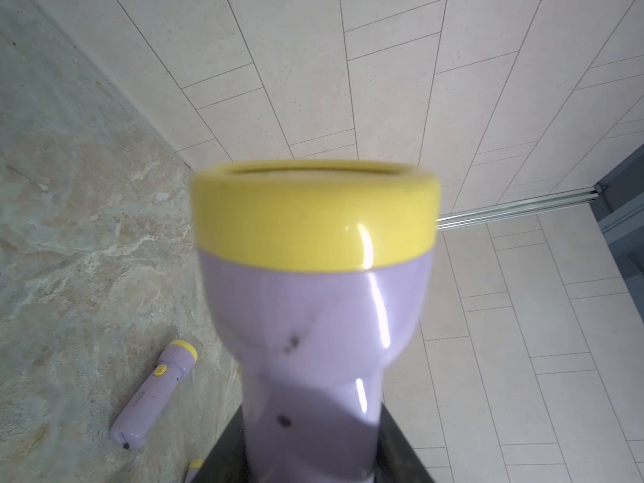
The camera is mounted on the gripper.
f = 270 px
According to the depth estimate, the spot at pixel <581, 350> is 26 inches from the camera.
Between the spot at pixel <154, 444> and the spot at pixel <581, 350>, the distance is 36 inches.
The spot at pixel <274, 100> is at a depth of 18 inches.
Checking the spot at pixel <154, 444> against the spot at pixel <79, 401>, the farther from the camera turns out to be the spot at pixel <154, 444>.
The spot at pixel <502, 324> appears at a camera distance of 28 inches.
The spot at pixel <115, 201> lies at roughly 13 inches from the camera.
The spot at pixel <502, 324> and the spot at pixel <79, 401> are 34 inches apart.
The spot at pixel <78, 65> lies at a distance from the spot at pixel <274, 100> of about 10 inches.
